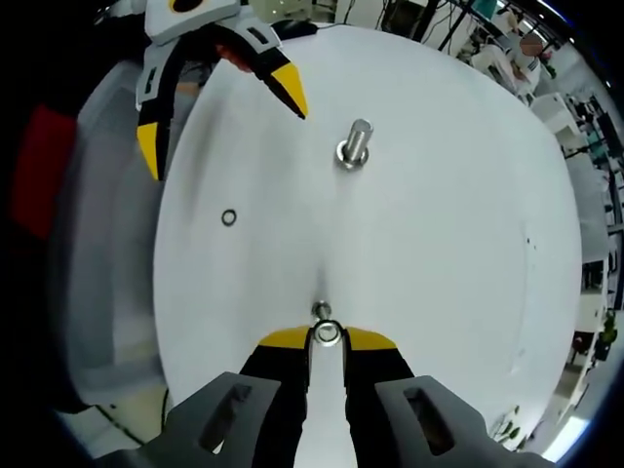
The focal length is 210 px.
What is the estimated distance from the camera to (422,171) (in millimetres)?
233

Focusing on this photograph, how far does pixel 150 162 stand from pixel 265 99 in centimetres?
19.0

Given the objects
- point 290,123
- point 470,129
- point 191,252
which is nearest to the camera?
point 191,252

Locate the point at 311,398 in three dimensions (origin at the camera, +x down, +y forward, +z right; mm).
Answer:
(188, 190, -9)

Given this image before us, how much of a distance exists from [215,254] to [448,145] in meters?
0.348

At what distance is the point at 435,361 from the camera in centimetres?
20.2

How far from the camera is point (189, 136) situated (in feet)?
0.739

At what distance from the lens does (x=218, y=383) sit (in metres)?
0.051

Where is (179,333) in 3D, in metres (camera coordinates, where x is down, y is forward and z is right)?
(0.117, 0.192, -0.171)

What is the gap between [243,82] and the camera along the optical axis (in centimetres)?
24.1

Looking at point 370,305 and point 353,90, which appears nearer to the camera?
point 370,305

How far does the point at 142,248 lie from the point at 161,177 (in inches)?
5.95

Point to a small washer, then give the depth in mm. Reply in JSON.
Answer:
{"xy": [329, 334], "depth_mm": 126}

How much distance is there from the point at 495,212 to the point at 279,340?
0.343 meters

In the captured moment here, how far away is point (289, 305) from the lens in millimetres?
205

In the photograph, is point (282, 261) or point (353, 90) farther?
point (353, 90)

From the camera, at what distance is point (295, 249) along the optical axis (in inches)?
8.36

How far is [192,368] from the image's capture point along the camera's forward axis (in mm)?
186
